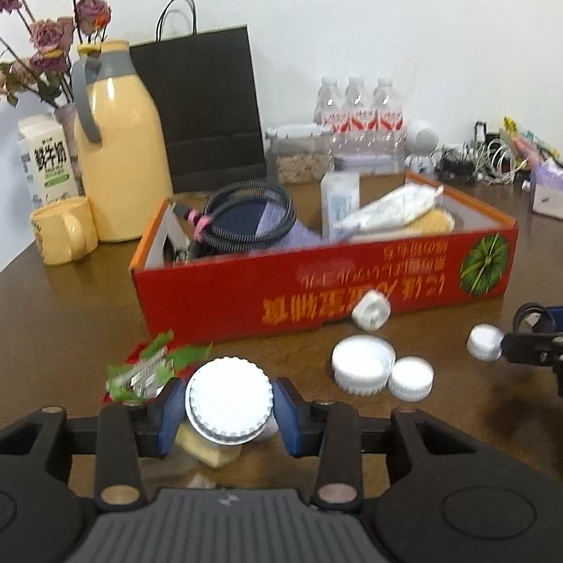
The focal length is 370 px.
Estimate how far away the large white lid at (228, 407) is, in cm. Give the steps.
True span: about 3.8 cm
Opposite edges: (226, 357), (231, 447)
Span in pixels = sqrt((231 - 226)^2 + (447 - 357)^2) = 90 px
Distance from the camera = focal length * true span / span in pixels = 370 * 3.8 / 90 = 15.6 cm
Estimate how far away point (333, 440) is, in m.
0.081
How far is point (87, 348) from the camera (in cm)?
30.1
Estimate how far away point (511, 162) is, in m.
0.643
